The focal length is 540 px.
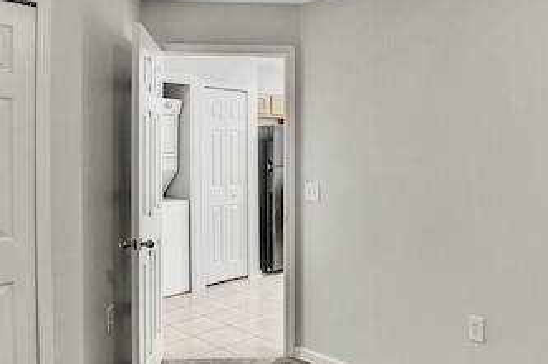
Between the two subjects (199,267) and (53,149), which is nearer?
(53,149)

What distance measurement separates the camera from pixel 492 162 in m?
2.60

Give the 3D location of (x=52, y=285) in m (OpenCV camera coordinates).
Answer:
(-0.95, 0.45, 2.48)

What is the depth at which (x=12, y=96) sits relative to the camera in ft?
7.70

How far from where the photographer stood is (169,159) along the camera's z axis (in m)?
5.51

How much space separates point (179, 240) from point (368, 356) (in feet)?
8.54

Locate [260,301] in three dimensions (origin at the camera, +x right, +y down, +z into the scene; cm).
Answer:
(-11, 112, 512)

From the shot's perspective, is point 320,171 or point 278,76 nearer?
point 320,171

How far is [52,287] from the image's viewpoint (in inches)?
97.5

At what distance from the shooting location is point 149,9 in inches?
139

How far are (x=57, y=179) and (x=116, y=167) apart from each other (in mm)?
616

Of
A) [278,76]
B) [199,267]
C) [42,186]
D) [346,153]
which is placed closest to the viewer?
[42,186]

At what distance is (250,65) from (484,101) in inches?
138

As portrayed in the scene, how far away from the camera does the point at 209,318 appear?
4633 mm

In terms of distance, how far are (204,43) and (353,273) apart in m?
1.73

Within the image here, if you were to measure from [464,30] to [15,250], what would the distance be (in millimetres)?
2319

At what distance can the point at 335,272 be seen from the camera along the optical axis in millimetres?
3401

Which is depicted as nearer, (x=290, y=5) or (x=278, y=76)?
(x=290, y=5)

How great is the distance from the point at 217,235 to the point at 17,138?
342cm

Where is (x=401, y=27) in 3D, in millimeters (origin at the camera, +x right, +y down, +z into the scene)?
(718, -867, 2978)

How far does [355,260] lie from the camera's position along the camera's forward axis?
3.28 m

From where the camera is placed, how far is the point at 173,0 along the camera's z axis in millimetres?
3516

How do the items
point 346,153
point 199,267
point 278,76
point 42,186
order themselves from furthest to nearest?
point 278,76 > point 199,267 > point 346,153 > point 42,186
